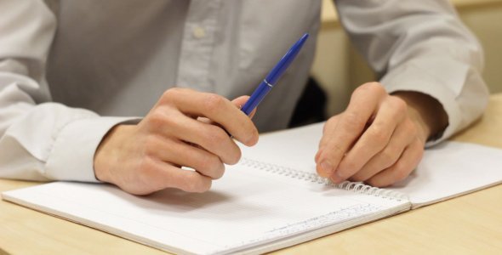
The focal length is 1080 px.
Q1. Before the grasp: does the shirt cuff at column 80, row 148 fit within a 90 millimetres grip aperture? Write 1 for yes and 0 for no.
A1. 1

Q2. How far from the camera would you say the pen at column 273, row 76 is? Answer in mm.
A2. The pen at column 273, row 76 appears at a camera distance of 1001 millimetres.

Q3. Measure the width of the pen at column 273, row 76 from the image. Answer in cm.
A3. To fit around the pen at column 273, row 76, the fingers should spread 1.1 centimetres.

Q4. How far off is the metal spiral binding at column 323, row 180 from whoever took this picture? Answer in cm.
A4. From the lens, the metal spiral binding at column 323, row 180 is about 107.4 centimetres away.

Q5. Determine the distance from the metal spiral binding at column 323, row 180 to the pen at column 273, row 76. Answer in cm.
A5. Taking depth into account, the metal spiral binding at column 323, row 180 and the pen at column 273, row 76 are 13.5 centimetres apart.

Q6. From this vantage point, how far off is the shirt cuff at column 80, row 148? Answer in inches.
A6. The shirt cuff at column 80, row 148 is at a depth of 43.5 inches.

